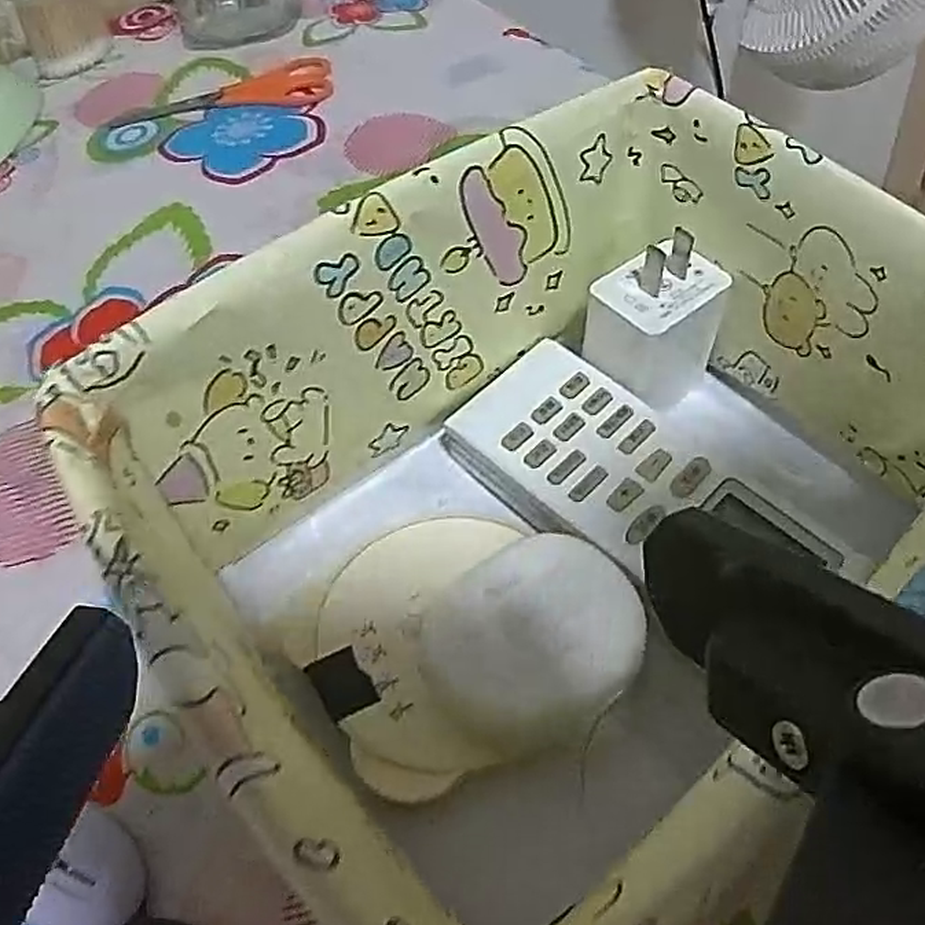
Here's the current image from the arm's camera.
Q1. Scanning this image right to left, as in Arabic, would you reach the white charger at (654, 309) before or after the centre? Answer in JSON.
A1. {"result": "before"}

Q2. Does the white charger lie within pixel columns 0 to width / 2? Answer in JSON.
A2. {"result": "no"}

